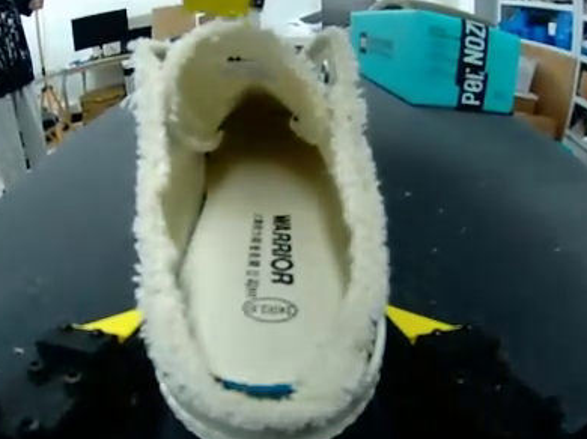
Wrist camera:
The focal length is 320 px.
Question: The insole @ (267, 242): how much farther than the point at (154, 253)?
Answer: Approximately 3.4 cm

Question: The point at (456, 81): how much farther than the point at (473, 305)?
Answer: Approximately 27.6 cm

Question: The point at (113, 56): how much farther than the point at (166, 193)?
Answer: Approximately 231.9 cm

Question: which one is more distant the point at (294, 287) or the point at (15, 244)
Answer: The point at (15, 244)

